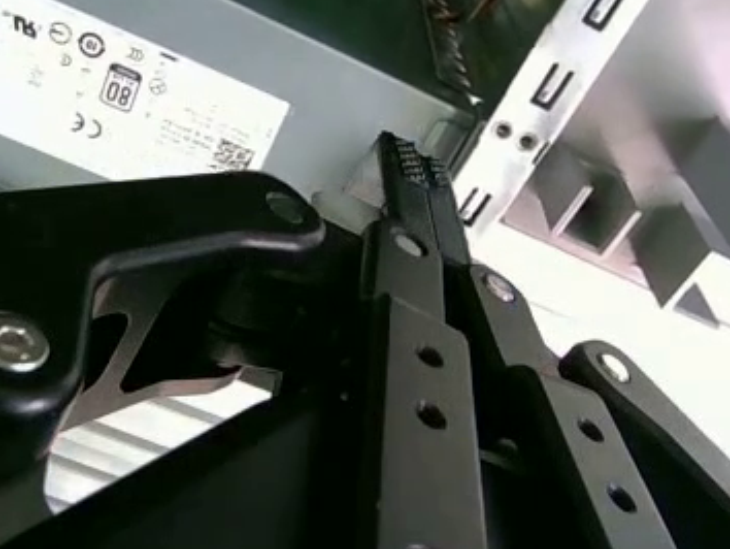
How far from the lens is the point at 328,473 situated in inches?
3.22

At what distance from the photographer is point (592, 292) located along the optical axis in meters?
0.440

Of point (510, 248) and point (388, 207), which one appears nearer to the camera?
point (388, 207)

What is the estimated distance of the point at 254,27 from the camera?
202mm

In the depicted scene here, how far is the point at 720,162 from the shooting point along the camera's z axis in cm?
36.4

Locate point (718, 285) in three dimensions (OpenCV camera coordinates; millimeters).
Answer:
(183, 6, 428)

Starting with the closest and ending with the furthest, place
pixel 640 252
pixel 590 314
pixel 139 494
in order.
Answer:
pixel 139 494
pixel 640 252
pixel 590 314

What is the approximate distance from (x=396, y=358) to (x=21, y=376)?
0.127ft

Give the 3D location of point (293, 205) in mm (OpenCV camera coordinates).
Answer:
(-10, -10, 117)

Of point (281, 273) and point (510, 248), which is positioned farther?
point (510, 248)

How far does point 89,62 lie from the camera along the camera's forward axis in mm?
207

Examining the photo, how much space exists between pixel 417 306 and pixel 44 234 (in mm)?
46

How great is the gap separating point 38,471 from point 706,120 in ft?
1.201

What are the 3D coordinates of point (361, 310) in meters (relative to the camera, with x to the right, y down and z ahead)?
(0.000, 0.004, 0.103)

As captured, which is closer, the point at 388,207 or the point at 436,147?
the point at 388,207

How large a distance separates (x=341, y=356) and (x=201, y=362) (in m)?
0.019

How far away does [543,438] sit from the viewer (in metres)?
0.093

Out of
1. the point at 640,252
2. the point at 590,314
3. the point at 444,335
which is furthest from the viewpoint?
the point at 590,314

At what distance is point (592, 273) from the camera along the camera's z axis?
0.433m

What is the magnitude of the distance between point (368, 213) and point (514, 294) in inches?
1.11

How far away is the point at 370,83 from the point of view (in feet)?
0.689

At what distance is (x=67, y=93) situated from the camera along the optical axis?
0.212 meters

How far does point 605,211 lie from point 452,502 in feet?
1.062
